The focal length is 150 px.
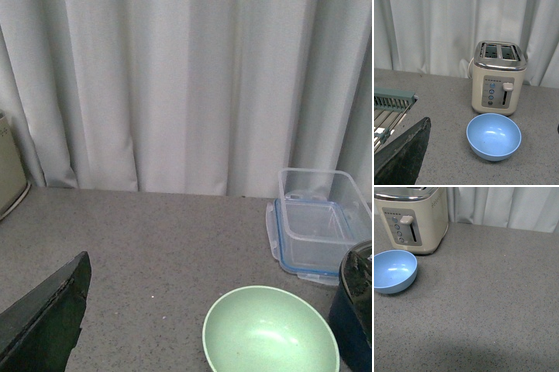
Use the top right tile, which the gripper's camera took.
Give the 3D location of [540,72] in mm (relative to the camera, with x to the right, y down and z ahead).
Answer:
(318, -87, 636)

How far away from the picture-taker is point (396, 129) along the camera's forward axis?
452mm

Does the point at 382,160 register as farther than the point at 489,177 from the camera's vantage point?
No

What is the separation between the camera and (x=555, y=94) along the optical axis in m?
0.612

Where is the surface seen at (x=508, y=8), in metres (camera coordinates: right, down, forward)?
(0.146, -0.294, 0.528)

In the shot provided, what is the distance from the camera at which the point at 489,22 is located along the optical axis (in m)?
0.571

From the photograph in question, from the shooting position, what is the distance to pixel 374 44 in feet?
2.291

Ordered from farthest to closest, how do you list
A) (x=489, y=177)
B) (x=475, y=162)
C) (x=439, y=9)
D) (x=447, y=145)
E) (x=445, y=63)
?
(x=445, y=63) → (x=439, y=9) → (x=447, y=145) → (x=475, y=162) → (x=489, y=177)

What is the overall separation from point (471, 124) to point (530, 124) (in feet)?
0.656

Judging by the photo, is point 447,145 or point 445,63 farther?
point 445,63

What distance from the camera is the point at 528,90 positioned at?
63.9 centimetres

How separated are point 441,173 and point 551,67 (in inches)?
21.69

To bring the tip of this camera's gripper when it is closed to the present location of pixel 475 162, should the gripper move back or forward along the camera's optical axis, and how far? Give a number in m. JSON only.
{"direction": "forward", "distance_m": 0.264}

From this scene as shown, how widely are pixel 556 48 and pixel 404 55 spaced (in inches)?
24.85

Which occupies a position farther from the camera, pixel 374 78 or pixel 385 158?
pixel 374 78

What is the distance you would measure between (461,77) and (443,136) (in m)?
0.348

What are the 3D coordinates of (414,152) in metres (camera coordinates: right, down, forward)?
(-0.027, 0.031, 0.080)

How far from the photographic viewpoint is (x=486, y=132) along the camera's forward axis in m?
0.428

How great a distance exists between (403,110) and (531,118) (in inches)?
18.49

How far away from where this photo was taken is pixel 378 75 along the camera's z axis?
28.50 inches

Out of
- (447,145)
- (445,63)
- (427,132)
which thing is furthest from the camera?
(445,63)

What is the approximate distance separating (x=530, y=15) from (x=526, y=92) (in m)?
0.291

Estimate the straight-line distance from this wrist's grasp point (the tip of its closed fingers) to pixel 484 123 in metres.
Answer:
0.336

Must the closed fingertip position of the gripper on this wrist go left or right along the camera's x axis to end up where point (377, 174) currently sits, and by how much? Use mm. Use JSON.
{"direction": "left", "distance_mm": 52}

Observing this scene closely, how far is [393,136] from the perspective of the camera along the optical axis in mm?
434

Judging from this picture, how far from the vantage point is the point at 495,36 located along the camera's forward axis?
1.949 ft

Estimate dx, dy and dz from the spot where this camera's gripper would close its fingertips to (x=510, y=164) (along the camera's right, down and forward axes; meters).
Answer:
(0.088, 0.153, 0.258)
